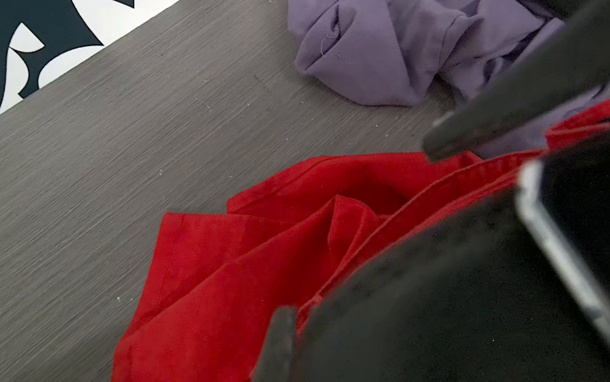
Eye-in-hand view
Which one is closer to the lens, the point at 234,126 or the point at 367,50, in this image? That would be the point at 367,50.
Find the depth of the point at 335,9. Maybe 328 mm.
The point at 335,9 and the point at 136,313: distance? Best guess: 310 mm.
What is the depth value of the point at 136,313? Estimated at 313 mm.
